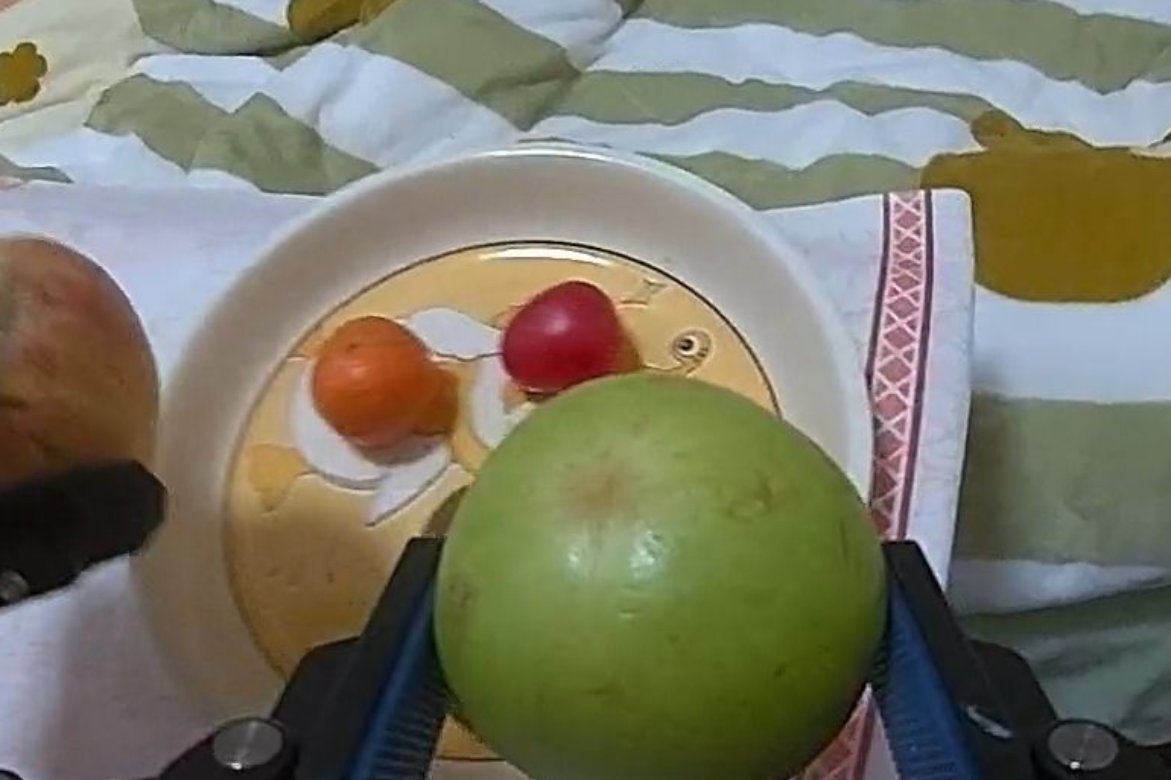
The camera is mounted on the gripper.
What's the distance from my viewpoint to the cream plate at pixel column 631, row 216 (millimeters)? 286
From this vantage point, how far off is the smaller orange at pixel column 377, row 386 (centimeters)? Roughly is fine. 24
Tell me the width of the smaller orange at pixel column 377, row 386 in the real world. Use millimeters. 39
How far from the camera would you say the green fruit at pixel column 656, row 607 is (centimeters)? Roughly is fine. 9
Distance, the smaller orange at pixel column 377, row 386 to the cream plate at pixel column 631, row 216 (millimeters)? 94
